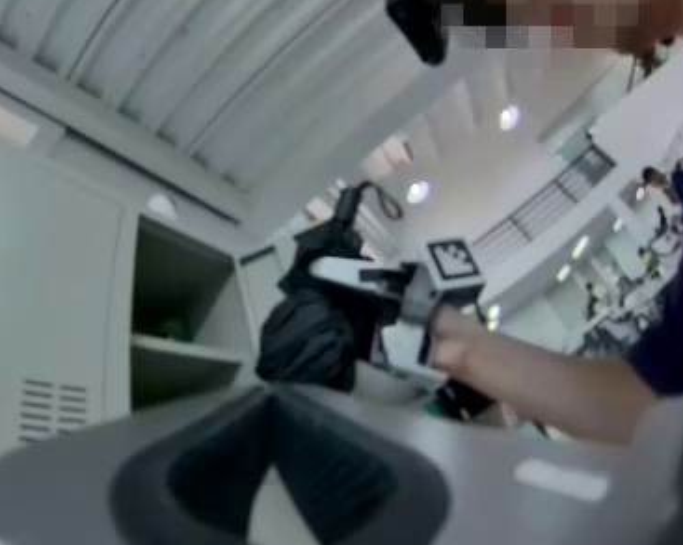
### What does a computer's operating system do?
It manages the computer's hardware and lets other programs run on it.

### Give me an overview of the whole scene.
The view is tilted and looks up past dark gripper fingers towards a white ribbed ceiling with round lights. On the left is a pale cabinet with an open, shelved compartment, and in the middle an arm reaches in with a gripper device and a black folded item. In the background on the right there is a railing on an upper level, and people can be seen below it.

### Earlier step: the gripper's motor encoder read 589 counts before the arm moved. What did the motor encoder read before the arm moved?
589 counts

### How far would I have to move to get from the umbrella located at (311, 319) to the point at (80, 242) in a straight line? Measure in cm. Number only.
32.9

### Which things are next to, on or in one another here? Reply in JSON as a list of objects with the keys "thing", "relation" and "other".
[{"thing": "black-and-white square marker", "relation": "on", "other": "hand-held gripper"}, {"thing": "shelf", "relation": "in", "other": "open locker"}, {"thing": "black folded item", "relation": "next to", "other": "open locker"}]

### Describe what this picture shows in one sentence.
A person's arm works a hand-held gripper with a black-and-white marker on it, holding a folded black item with a cord loop, beside a pale locker in a large indoor space.

